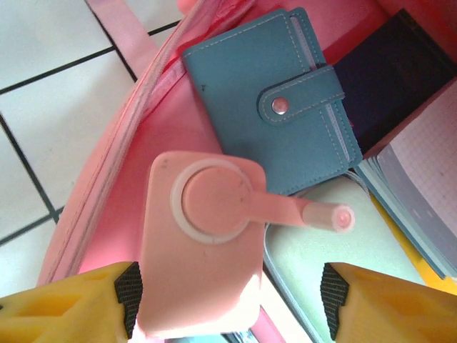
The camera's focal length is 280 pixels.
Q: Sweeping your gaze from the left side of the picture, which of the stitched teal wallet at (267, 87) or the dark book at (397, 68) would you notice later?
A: the dark book
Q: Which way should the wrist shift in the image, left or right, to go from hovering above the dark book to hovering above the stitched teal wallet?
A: left
